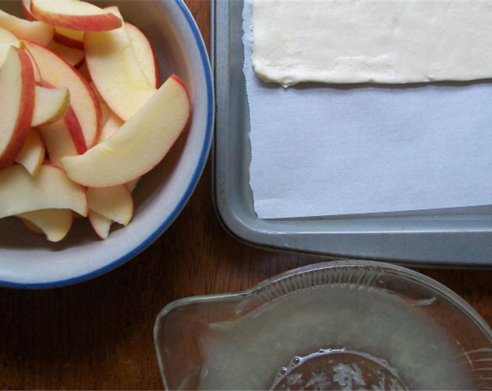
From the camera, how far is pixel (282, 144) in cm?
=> 48.2 centimetres
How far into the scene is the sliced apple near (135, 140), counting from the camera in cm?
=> 41.7 centimetres
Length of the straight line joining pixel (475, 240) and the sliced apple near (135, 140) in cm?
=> 18.8 centimetres
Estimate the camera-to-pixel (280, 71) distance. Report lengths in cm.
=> 48.1 centimetres
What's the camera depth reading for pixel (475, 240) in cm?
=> 46.8 centimetres
